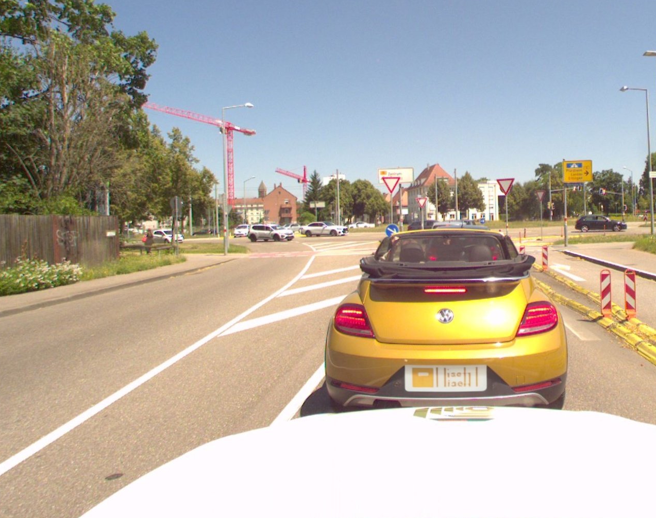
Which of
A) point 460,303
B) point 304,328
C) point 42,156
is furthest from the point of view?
point 42,156

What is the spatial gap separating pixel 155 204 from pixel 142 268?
20.2 metres

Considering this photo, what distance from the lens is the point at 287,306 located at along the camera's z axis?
9921 millimetres

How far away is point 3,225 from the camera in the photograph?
15745mm

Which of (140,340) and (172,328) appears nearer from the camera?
(140,340)

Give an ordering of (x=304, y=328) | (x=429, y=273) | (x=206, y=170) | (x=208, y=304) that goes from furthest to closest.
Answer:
(x=206, y=170) → (x=208, y=304) → (x=304, y=328) → (x=429, y=273)

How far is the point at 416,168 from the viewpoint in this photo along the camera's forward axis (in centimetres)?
2520

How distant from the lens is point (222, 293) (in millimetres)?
12958

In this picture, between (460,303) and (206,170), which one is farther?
(206,170)

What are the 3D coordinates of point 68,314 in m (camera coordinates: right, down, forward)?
(-4.73, 1.00, 11.31)

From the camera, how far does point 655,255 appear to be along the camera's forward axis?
49.0ft

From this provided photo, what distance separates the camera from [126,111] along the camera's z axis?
1021 inches

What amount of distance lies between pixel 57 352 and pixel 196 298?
4.79 meters

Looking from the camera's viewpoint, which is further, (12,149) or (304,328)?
(12,149)

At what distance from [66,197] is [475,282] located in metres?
18.0

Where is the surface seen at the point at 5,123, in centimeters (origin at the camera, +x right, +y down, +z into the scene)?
(-981, -438, 1862)

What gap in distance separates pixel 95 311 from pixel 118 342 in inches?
157

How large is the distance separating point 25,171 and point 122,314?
1255 cm

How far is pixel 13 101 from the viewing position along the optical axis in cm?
2330

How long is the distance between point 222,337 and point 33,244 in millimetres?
11606

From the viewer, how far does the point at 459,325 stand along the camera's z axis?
3260mm

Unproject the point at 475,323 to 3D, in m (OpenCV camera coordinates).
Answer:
(1.01, 0.43, 3.27)

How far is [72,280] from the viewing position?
55.0ft
